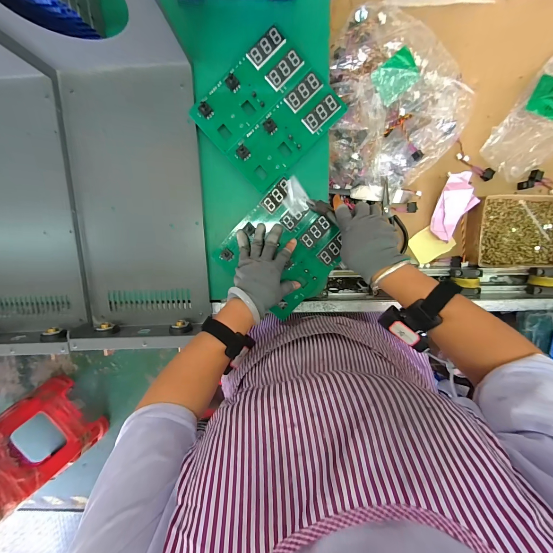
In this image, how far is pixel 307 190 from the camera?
47.5 centimetres

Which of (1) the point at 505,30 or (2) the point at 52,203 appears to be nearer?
(1) the point at 505,30

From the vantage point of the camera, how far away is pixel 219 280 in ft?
1.621

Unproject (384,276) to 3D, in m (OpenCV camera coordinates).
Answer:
(0.145, 0.000, 0.366)

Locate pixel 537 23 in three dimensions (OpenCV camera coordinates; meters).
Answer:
(0.454, -0.441, 0.477)

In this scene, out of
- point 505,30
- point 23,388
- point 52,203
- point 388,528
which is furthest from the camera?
point 23,388

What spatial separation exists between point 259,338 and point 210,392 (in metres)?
0.142

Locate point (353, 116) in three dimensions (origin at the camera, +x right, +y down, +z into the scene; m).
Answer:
(0.140, -0.292, 0.500)

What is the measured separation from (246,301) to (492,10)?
666 mm

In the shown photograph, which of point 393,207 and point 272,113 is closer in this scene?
point 272,113

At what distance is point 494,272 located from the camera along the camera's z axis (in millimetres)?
548

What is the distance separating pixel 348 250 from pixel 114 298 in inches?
17.07

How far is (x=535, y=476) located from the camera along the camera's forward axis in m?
0.178

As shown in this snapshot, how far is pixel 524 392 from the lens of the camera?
244mm

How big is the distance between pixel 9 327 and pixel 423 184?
0.840 metres

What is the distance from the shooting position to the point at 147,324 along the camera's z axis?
0.520 m

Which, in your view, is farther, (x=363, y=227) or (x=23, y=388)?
(x=23, y=388)

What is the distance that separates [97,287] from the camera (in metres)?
0.515

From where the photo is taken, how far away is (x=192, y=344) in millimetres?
366

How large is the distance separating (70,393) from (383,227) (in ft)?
5.093

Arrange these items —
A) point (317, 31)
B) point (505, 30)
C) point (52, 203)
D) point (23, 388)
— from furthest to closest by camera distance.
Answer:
point (23, 388) > point (52, 203) > point (505, 30) > point (317, 31)

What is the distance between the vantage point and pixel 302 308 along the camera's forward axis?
51.1cm

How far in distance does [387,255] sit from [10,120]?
0.750m
